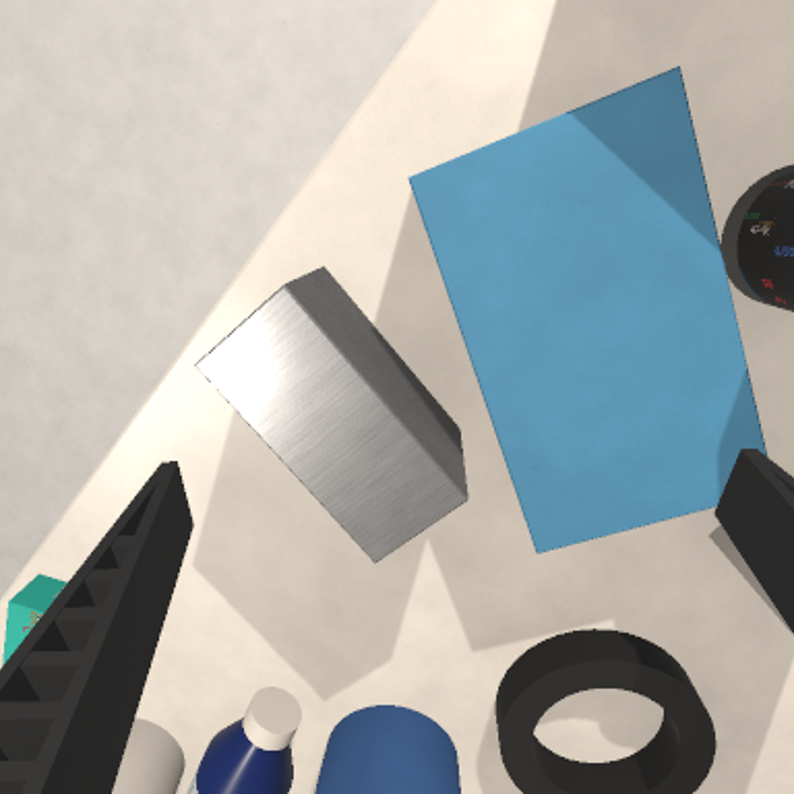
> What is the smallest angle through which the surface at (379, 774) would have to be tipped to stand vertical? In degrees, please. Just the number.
1
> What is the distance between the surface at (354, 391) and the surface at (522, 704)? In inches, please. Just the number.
8
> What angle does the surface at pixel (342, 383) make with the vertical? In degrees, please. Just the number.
90
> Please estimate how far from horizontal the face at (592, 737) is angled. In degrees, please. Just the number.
0
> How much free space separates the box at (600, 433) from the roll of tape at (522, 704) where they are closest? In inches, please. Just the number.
3
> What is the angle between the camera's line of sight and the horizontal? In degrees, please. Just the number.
73
